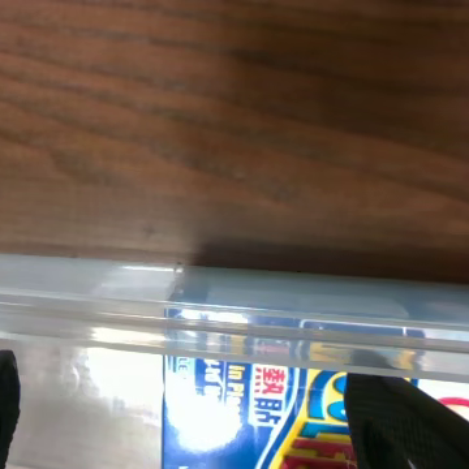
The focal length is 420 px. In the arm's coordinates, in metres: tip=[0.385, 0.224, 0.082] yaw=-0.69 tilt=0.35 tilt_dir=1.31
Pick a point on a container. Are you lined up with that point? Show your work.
Container: pixel (97, 383)
Where the gripper would land: (211, 297)
Error right in the image ≈ -0.055 m
Error up in the image ≈ -0.048 m
Image right, in the arm's axes = (cos(yaw), sin(yaw)) = (cos(-0.69), sin(-0.69)) = (0.771, -0.637)
Image up, in the arm's axes = (-sin(yaw), cos(yaw)) = (0.637, 0.771)
Move = error right × image right + error up × image up = -0.055 × (0.771, -0.637) + (-0.048) × (0.637, 0.771) = (-0.073, -0.002) m
New position = tip + move = (0.385, 0.224) + (-0.073, -0.002) = (0.312, 0.222) m
Length of the move = √((-0.073)² + (-0.002)²) = 0.073 m
Lined up (within 0.02 m)? 0.073 ≥ 0.02, so no
